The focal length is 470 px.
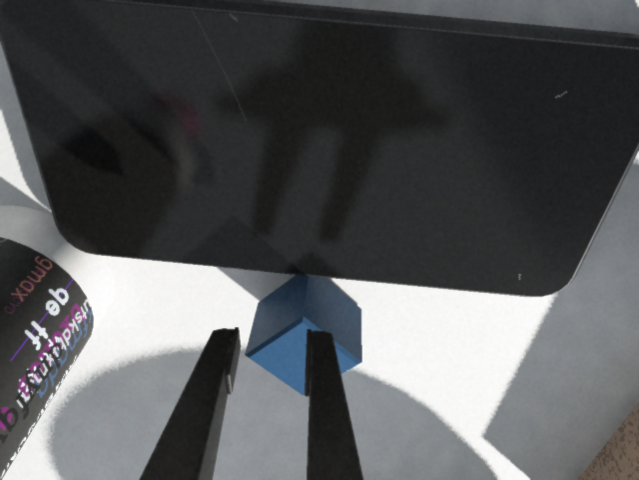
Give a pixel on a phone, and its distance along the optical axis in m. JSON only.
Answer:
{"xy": [325, 138], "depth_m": 0.113}

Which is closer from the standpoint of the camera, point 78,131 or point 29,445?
point 78,131

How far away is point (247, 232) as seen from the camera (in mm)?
131

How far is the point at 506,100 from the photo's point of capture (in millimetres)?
105

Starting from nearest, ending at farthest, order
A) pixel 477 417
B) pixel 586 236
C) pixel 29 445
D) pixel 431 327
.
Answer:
pixel 586 236 < pixel 431 327 < pixel 477 417 < pixel 29 445

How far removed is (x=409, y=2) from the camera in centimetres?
10.3

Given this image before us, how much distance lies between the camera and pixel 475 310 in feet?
0.500

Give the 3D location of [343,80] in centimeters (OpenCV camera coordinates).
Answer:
(0.5, -3.5, 10.5)

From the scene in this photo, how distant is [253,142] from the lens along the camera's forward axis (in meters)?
0.115

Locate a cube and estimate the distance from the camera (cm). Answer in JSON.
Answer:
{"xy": [291, 323], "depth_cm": 12.9}

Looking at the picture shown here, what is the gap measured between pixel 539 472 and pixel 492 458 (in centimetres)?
2.3

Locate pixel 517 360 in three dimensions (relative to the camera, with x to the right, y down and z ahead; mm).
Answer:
(69, 42, 164)

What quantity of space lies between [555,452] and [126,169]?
0.194 m

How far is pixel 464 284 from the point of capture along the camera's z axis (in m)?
0.136

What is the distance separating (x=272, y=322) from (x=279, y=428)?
8.0 centimetres

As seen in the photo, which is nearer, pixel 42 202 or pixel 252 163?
pixel 252 163

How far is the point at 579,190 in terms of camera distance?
11.7 cm

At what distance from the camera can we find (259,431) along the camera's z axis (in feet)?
0.654
